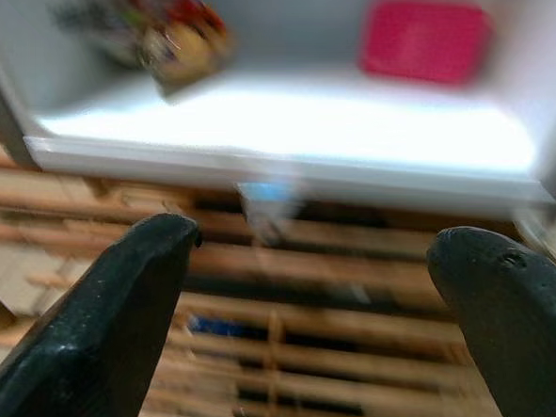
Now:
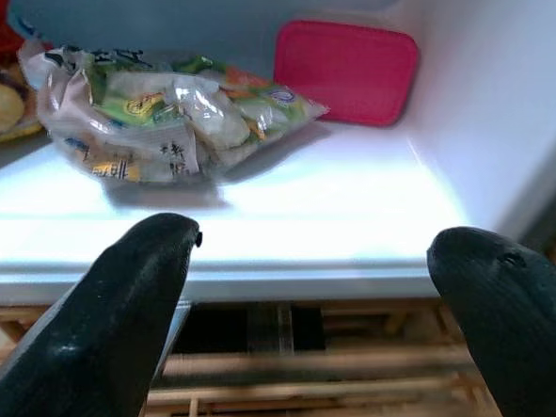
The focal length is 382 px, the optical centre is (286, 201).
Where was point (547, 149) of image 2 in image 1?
out of view
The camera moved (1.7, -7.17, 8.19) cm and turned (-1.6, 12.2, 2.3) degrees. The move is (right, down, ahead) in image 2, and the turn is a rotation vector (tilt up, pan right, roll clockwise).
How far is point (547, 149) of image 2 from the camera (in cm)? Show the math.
Match in image 1: out of view, so can't triangulate
Depth by eye ≈ 14.6 cm
